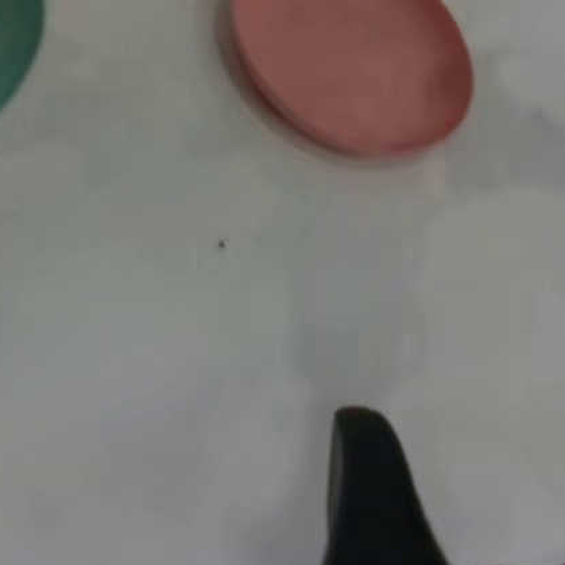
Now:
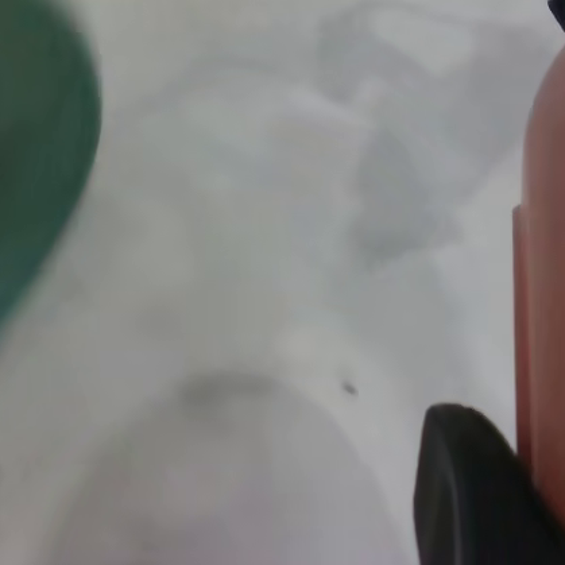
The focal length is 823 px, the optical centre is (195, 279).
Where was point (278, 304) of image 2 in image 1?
[196, 187]
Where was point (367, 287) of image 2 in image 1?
[269, 195]
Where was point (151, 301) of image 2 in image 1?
[105, 160]
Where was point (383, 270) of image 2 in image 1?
[286, 187]
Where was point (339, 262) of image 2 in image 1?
[254, 173]
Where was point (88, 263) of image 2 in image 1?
[68, 125]
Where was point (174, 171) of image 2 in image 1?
[150, 83]
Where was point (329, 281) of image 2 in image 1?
[241, 183]
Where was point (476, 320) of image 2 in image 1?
[347, 239]
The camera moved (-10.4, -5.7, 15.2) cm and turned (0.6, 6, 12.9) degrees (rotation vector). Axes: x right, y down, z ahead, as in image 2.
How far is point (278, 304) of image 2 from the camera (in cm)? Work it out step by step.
Same point in image 1: (196, 187)
Lens distortion: small
With the camera's turn undone = (196, 187) rotated by (-0.6, -6, -12.9) degrees = (91, 207)
Shift in x = 91 - 278 = -187 px
Pixels from centre = 91 - 195 = -104 px
Depth = (focal length * move right - pixels from centre * move ahead) / shift = (823 * (-10.4) - (-104) * 15.2) / (-187) = (-8559.2 - (-1580.8)) / (-187) = -6978.4 / (-187) = 37.3 cm
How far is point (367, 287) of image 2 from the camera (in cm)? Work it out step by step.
Same point in image 1: (269, 195)
Lens distortion: small
With the camera's turn undone = (269, 195) rotated by (-0.6, -6, -12.9) degrees = (164, 199)
Shift in x = 164 - 367 = -203 px
Pixels from centre = 164 - 195 = -31 px
Depth = (focal length * move right - pixels from centre * move ahead) / shift = (823 * (-10.4) - (-31) * 15.2) / (-203) = (-8559.2 - (-471.2)) / (-203) = -8088 / (-203) = 39.8 cm
